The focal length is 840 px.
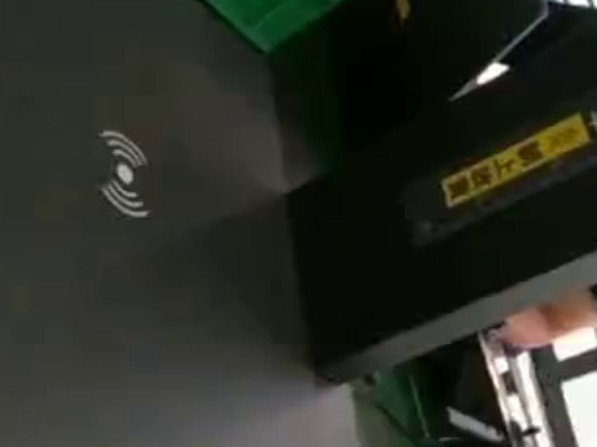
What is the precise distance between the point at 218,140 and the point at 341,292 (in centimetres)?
14.3

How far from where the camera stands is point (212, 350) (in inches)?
19.34

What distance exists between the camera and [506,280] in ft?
1.698

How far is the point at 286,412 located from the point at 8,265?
21.8 centimetres

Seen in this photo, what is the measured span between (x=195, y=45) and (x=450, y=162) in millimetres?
220

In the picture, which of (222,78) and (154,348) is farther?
(222,78)

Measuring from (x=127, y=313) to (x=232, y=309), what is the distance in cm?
10.1

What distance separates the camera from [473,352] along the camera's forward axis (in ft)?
2.609

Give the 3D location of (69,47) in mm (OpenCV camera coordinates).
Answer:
(-140, -106, 509)

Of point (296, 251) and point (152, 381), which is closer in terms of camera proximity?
point (152, 381)

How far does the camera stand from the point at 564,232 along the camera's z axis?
1.660 feet

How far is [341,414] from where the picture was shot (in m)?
0.586

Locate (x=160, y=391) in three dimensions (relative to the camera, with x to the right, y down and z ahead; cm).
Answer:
(-7.3, 8.9, 43.4)

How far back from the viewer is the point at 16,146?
42.8cm

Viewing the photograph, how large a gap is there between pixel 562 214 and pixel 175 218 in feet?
0.765

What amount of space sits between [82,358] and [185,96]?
0.266 metres

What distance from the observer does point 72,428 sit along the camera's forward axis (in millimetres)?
372

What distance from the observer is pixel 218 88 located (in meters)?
0.666

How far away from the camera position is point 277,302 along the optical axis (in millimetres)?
583

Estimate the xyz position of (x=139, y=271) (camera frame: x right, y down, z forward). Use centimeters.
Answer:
(-9.0, 2.7, 46.6)

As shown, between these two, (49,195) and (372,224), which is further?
(372,224)
